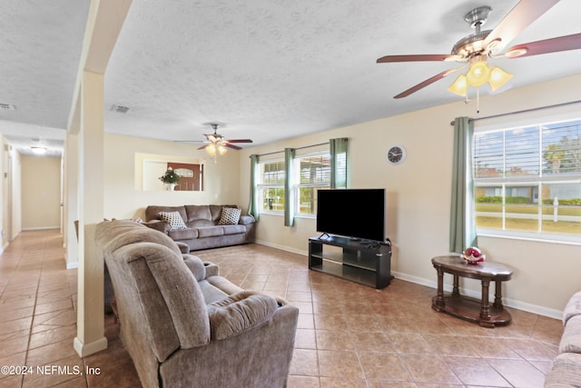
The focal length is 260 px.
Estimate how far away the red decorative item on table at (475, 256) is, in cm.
280.1
